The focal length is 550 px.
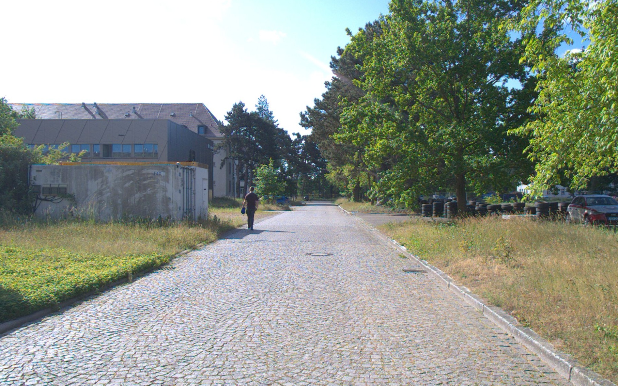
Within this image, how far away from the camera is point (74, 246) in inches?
542

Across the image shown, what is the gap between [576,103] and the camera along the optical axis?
8.84m

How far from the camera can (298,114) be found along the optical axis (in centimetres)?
5027

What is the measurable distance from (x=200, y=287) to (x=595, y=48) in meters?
7.22

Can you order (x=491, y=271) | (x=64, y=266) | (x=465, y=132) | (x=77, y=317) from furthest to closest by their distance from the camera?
(x=465, y=132) → (x=64, y=266) → (x=491, y=271) → (x=77, y=317)

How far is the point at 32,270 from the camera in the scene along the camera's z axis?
973 centimetres

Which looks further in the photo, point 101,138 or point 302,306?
point 101,138

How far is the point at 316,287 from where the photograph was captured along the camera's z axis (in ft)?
30.6

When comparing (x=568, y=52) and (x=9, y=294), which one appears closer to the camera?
(x=9, y=294)

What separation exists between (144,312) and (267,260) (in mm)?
5812

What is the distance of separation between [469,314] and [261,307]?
2.85 metres

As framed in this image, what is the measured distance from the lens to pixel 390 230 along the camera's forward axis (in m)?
21.1

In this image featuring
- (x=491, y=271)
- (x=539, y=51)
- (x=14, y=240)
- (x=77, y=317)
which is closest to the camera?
(x=77, y=317)

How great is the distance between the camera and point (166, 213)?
21.6 m

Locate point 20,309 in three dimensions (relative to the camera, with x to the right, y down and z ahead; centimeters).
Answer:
(-371, 143, 713)

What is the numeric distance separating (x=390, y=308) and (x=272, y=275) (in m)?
3.64

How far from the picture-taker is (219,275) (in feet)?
35.8

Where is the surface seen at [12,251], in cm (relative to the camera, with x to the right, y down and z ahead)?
(-705, 132, 1314)

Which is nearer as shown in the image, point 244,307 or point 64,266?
point 244,307

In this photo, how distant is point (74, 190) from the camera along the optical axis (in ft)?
71.6

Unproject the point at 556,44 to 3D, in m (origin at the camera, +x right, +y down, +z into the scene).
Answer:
(3.65, -2.09, 8.07)

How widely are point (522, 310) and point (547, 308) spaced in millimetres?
302

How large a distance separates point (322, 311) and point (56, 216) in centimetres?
1749
